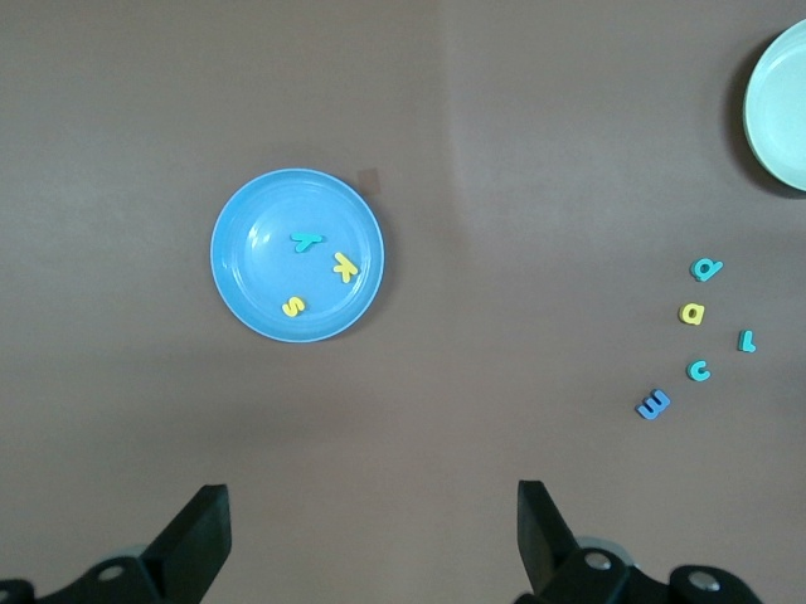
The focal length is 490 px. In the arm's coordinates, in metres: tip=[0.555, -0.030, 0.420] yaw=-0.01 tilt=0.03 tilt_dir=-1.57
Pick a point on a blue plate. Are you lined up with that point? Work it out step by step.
Blue plate: pixel (297, 242)
Going straight down, the gripper lands at: (398, 317)
Gap right in the picture ≈ -0.116 m
Gap up in the picture ≈ 0.094 m
Picture right, in the arm's axes = (cos(yaw), sin(yaw)) = (cos(-0.01), sin(-0.01)) = (1.000, -0.010)
Picture up, in the arm's axes = (-sin(yaw), cos(yaw)) = (0.010, 1.000)
Move = gap right * picture right + gap up * picture up = -0.116 * (1.000, -0.010) + 0.094 * (0.010, 1.000) = (-0.115, 0.095) m
Target = tip + move = (0.555, -0.030) + (-0.115, 0.095) = (0.440, 0.065) m
Distance to move = sqrt((-0.115)^2 + 0.095^2) = 0.149 m
Lined up (within 0.02 m)? 0.149 >= 0.02, so no
